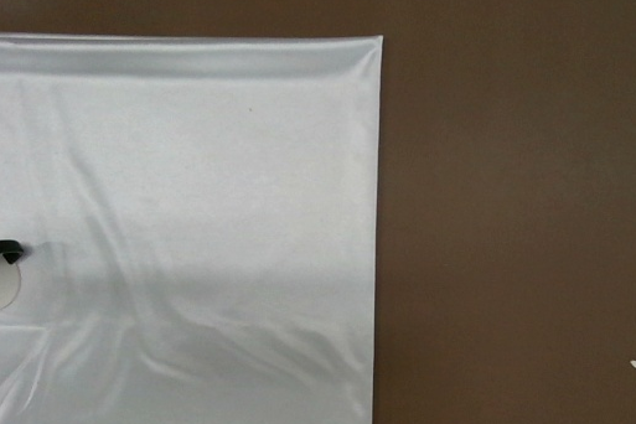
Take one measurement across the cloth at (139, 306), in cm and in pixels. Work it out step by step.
Physical span ~ 45.9 cm
Opposite edges: (11, 305), (373, 308)
Span in the image = sqrt((373 - 11)**2 + (308 - 305)**2) = 362 px
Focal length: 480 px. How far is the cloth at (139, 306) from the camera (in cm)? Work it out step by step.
Depth = focal length * physical span / span in the image = 480 * 45.9 / 362 = 60.9 cm
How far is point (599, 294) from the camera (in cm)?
53.6
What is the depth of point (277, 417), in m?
0.59
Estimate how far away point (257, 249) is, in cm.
56.3
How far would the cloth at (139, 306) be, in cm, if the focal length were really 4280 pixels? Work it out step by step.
Depth = focal length * physical span / span in the image = 4280 * 45.9 / 362 = 542.7 cm
